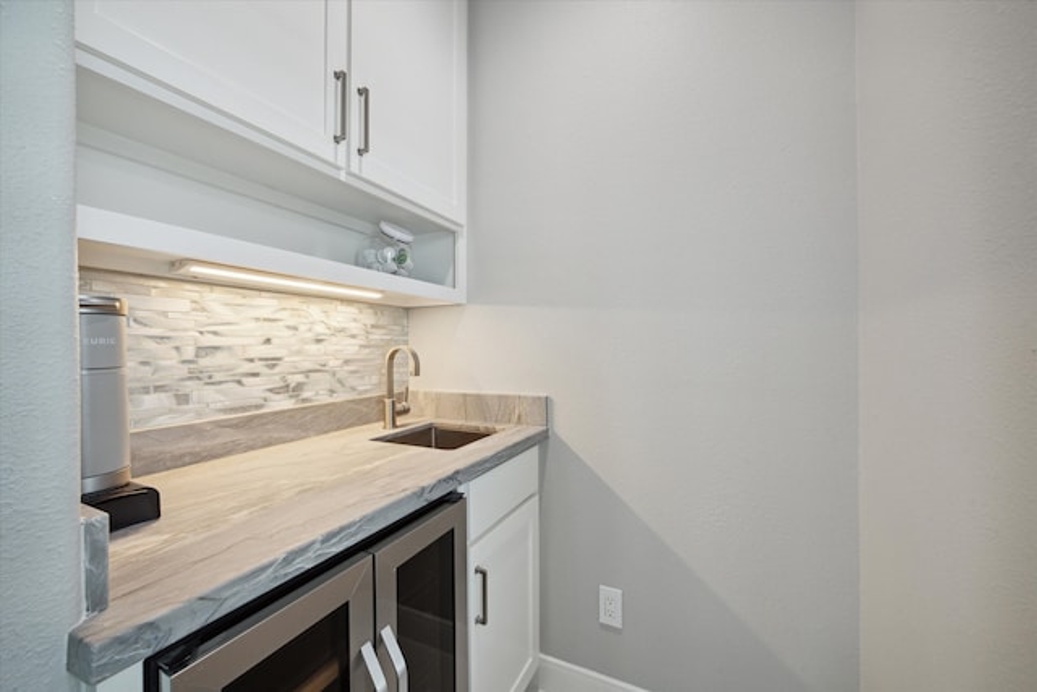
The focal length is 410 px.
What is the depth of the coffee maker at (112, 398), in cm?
64.6
